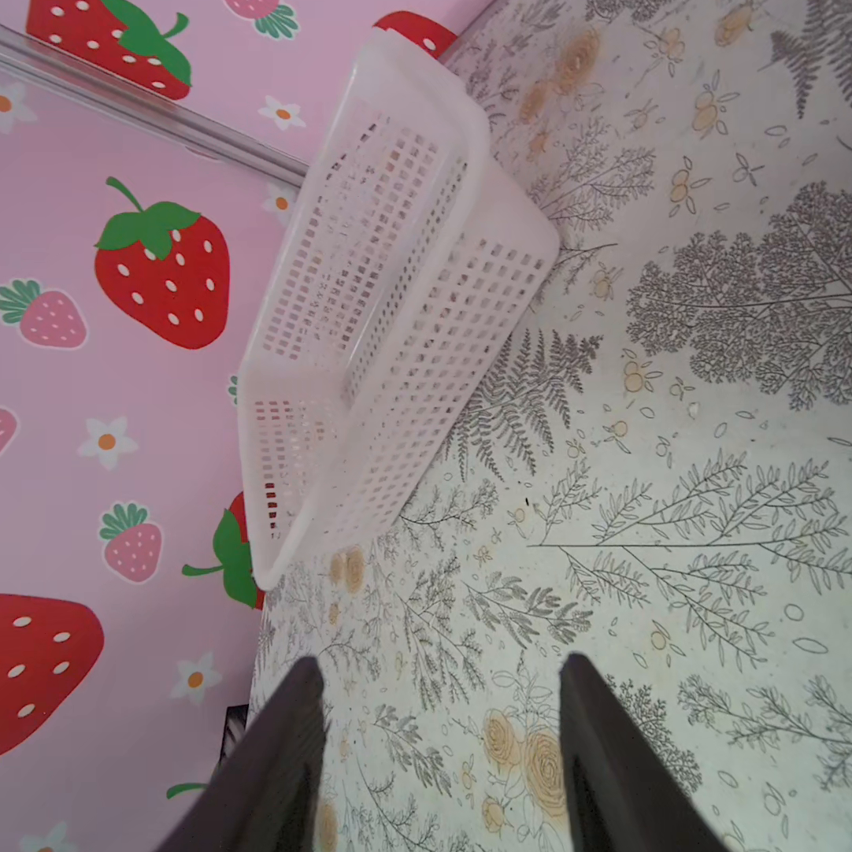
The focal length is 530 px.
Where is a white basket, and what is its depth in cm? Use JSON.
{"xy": [405, 242], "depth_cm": 51.4}
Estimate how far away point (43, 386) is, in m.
0.628
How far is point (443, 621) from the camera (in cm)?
38.0
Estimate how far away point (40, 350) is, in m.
0.629
